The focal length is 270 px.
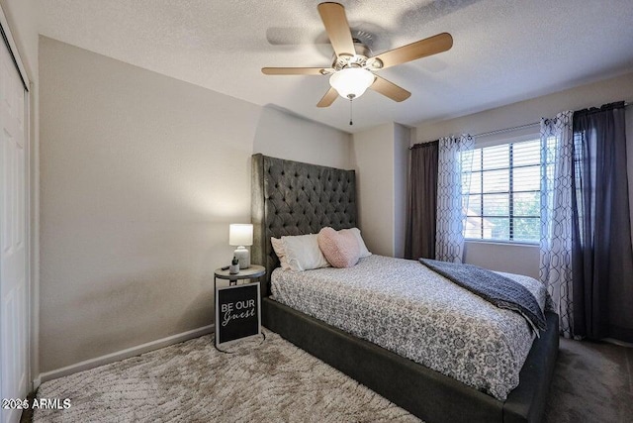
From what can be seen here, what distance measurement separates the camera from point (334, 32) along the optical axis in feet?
4.88

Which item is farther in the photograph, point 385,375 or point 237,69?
point 237,69

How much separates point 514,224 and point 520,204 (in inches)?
8.9

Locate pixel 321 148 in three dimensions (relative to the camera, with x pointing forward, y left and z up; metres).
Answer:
(3.70, -0.07, 0.86)

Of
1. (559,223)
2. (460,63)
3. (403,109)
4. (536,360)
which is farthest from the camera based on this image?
(403,109)

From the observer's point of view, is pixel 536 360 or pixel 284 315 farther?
pixel 284 315

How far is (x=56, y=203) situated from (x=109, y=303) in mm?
823

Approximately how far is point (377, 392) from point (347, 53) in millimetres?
2150

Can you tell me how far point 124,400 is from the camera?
5.52ft

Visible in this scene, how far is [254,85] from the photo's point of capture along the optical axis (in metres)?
2.57

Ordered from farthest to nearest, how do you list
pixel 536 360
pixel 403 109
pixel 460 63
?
1. pixel 403 109
2. pixel 460 63
3. pixel 536 360

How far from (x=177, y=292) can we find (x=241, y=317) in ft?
2.04

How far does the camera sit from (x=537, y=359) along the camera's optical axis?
1.52m

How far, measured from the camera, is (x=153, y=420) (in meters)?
1.53

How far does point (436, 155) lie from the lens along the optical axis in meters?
3.50

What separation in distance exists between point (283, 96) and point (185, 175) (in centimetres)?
125

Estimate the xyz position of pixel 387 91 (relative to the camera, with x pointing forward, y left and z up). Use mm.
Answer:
(2164, -560, 948)

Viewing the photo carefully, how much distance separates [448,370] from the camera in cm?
143

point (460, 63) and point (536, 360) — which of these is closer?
point (536, 360)

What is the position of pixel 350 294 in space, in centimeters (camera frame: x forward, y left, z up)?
(198, -25, -60)

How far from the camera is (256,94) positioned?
2.77m

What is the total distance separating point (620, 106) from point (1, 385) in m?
4.49

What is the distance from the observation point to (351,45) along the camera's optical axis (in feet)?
5.33
